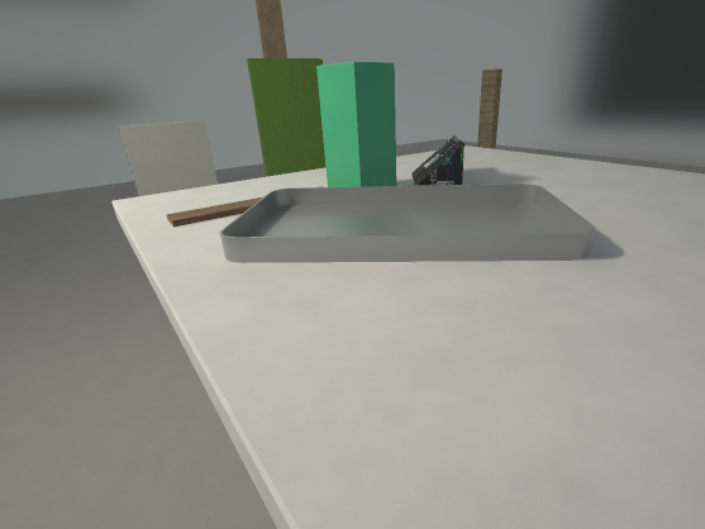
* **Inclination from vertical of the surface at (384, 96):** 0°
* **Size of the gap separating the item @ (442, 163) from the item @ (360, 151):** 5 cm
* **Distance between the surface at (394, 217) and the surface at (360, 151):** 11 cm
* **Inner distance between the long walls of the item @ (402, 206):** 18 cm
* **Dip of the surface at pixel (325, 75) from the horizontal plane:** 90°
